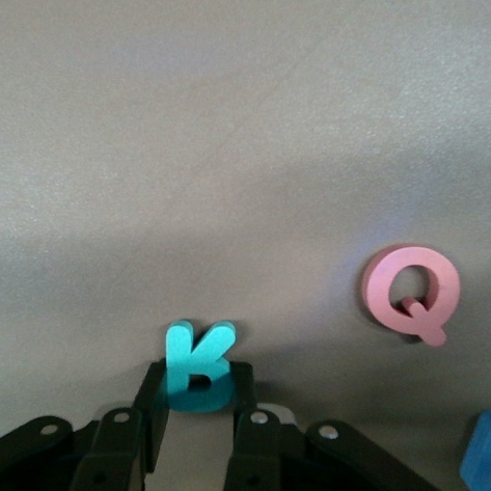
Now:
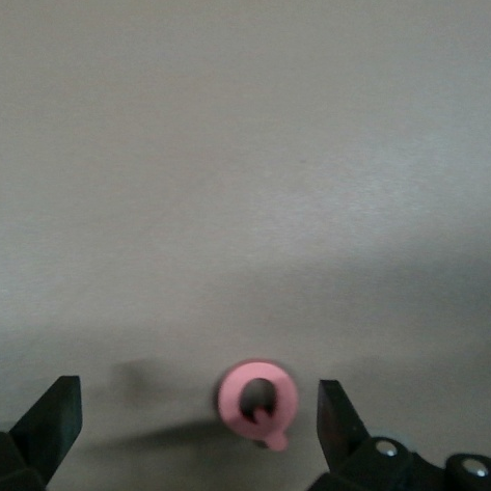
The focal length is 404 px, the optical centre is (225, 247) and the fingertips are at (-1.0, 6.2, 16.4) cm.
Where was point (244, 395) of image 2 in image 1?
[395, 285]
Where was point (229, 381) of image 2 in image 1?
[379, 268]
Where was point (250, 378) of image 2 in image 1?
[404, 265]
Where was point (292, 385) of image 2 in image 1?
[454, 272]
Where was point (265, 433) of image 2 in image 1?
[420, 326]
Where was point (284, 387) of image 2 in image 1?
[446, 275]
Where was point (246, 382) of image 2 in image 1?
[399, 270]
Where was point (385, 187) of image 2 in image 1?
out of view
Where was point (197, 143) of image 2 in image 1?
out of view
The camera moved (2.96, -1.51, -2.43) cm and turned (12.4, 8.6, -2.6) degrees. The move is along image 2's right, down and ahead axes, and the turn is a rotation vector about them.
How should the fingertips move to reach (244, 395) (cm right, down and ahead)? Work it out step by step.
In image 1: (395, 285)
Lens distortion: small
Corrected for the turn = (395, 285) rotated by (-12.4, -8.6, 2.6) degrees = (329, 379)
Disparity in x = 329 - 244 = 85 px
Pixels from centre = 329 - 225 = 104 px
Depth = (focal length * move right - pixels from centre * move ahead) / disparity = (404 * 2.96 - 104 * (-2.43)) / 85 = (1195.84 - (-252.72)) / 85 = 1448.56 / 85 = 17.0 cm
Right of the camera = (x - centre x) * depth / focal length = (244 - 225) * 17.0 / 404 = 0.8 cm
Down from the camera = (y - centre y) * depth / focal length = (395 - 247) * 17.0 / 404 = 6.2 cm
Offset = (right, down, depth) - fingertips = (0.8, 6.2, 17.0) - (-1.0, 6.2, 16.4) = (1.8, 0.0, 0.6) cm
Between the fingers? maybe
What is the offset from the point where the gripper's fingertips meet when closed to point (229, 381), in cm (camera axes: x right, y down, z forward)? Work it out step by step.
In image 1: (379, 268)
Lens distortion: small
Corrected for the turn = (379, 268) rotated by (-12.4, -8.6, 2.6) degrees = (314, 361)
Disparity in x = 314 - 229 = 85 px
Pixels from centre = 314 - 225 = 89 px
Depth = (focal length * move right - pixels from centre * move ahead) / disparity = (404 * 2.96 - 89 * (-2.43)) / 85 = (1195.84 - (-216.27)) / 85 = 1412.11 / 85 = 16.6 cm
Right of the camera = (x - centre x) * depth / focal length = (229 - 225) * 16.6 / 404 = 0.2 cm
Down from the camera = (y - centre y) * depth / focal length = (381 - 247) * 16.6 / 404 = 5.5 cm
Offset = (right, down, depth) - fingertips = (0.2, 5.5, 16.6) - (-1.0, 6.2, 16.4) = (1.2, -0.7, 0.2) cm
Between the fingers? yes
